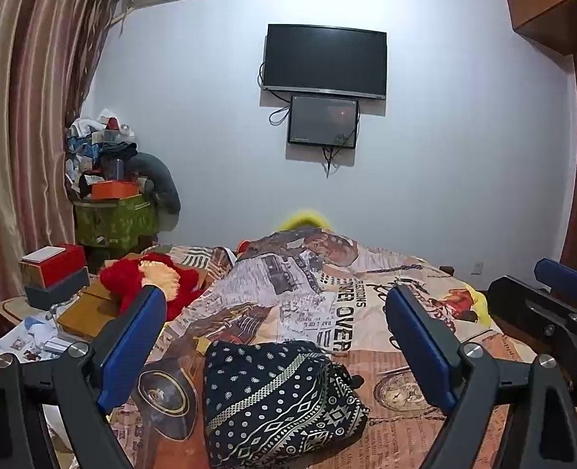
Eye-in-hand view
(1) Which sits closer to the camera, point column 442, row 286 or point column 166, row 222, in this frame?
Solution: Point column 442, row 286
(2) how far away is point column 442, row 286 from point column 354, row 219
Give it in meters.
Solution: 1.04 m
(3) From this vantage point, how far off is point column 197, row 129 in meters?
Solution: 1.74 m
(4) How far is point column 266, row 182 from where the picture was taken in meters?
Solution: 1.80 m
